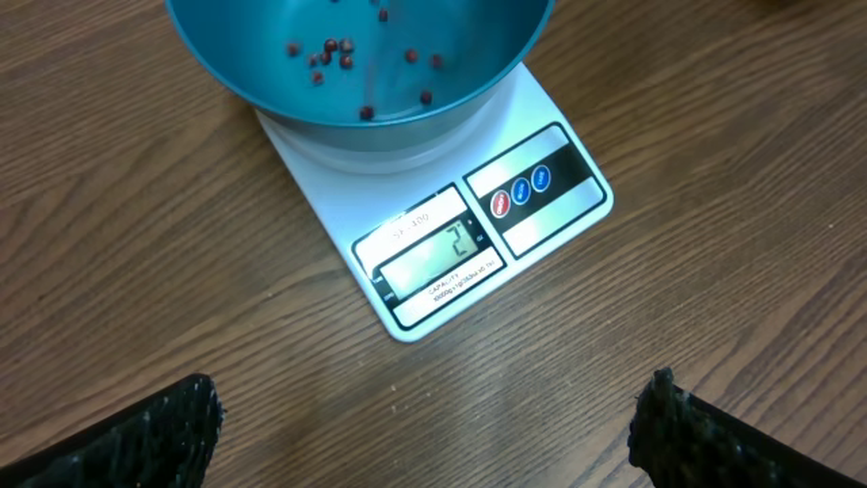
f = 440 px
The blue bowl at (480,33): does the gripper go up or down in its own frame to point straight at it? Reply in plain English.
Move the gripper up.
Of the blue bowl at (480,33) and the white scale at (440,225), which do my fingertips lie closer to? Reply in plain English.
The white scale, it's closer.
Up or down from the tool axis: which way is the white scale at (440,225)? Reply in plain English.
It's down in the gripper's frame.
